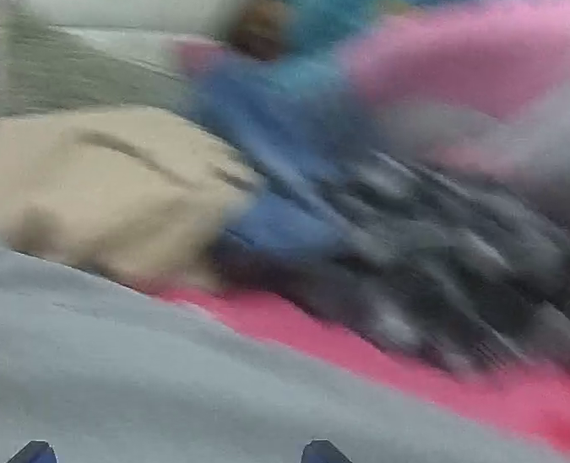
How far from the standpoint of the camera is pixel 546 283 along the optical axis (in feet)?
1.575

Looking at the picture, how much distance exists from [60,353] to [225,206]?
9.05 inches

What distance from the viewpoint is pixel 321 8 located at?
35.72 inches

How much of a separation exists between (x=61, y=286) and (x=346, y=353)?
205 mm

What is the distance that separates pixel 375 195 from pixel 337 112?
0.194 metres

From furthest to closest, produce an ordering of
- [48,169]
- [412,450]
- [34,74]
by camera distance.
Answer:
[34,74]
[48,169]
[412,450]

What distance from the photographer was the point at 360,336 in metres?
0.477

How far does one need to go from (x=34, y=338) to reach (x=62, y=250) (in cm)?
11.7

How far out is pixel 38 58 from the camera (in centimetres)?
87.7

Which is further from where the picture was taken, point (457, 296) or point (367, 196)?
point (367, 196)

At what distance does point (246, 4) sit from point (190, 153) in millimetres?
871

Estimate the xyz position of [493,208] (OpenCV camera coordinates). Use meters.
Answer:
(0.198, -0.025, 0.576)

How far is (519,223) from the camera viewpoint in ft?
1.847

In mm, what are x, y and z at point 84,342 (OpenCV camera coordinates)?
(-112, 62, 337)

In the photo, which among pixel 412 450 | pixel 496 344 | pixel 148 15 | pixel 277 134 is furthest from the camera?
pixel 148 15

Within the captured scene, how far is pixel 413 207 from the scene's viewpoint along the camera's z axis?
56.3 centimetres

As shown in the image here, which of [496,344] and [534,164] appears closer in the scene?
[496,344]

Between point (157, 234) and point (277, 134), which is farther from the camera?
point (277, 134)

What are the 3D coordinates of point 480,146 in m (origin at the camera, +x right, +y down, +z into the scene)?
(0.209, -0.093, 0.650)

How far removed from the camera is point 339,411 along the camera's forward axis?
30.6 centimetres

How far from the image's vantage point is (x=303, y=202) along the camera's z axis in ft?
1.851

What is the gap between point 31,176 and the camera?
1.696 feet

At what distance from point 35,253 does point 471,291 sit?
33.5cm
